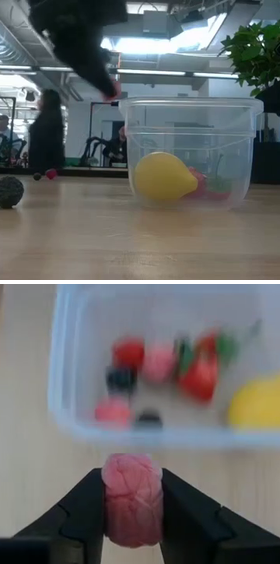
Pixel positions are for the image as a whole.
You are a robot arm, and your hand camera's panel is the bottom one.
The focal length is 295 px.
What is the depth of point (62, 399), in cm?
16.3
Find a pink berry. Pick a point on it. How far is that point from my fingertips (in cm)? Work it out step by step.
Where the fingertips would meet: pixel (130, 481), depth ≈ 11.0 cm
Pink berry: pixel (133, 499), depth ≈ 9.0 cm
Ahead = object depth - fingertip depth = 9.0 - 11.0 = -2.0 cm
Right of the fingertips ≈ -0.1 cm
Down from the fingertips ≈ 0.2 cm
Distance = √(ahead² + right² + down²) = √((-2.0)² + (-0.1)² + 0.2²) = 2.0 cm
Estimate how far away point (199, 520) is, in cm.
6.7
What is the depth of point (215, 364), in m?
0.224
